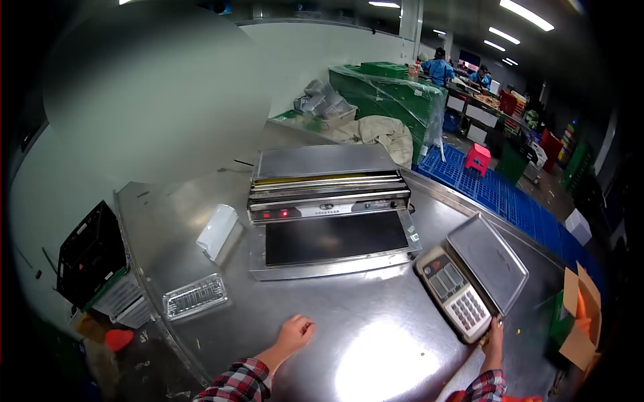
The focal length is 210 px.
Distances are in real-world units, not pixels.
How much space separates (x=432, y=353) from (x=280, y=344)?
40.7 cm

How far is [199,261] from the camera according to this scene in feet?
1.927

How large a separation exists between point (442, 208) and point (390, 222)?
0.371 metres

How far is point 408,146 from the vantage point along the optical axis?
1.782 metres

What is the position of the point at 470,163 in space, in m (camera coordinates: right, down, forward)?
(1.889, -0.497, 2.181)

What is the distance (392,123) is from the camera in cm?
179.1

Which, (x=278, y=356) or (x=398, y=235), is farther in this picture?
(x=398, y=235)

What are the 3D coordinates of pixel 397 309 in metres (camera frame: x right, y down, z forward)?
(0.200, 0.303, 0.499)

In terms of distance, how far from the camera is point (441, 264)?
0.539 m

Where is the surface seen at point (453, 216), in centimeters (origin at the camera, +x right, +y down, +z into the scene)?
(54.1, 6.2, 76.2)

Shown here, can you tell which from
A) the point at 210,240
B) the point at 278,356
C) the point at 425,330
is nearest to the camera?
the point at 278,356

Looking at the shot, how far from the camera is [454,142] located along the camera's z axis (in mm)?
2870

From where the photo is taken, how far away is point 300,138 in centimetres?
116.1

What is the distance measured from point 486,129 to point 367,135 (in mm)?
2870

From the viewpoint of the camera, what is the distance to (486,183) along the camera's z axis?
193.6 cm

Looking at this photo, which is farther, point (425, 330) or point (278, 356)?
point (425, 330)

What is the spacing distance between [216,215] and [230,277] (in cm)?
21.9

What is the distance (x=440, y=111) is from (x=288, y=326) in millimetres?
2205

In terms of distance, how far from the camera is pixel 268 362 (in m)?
0.345

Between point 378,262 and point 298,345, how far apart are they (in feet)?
1.060

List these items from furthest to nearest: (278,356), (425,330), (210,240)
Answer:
(210,240), (425,330), (278,356)

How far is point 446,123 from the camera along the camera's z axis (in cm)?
308.4
